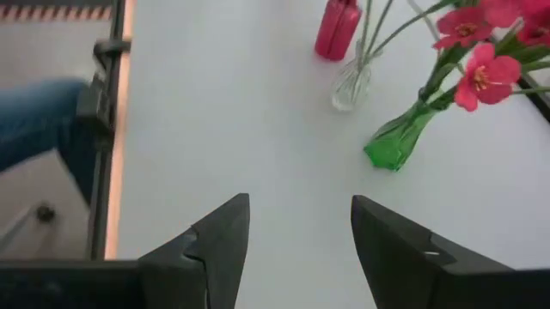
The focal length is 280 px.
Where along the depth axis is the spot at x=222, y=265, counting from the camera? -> About 0.067 meters
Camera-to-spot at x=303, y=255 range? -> About 0.340 meters
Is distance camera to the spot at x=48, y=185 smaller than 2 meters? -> Yes
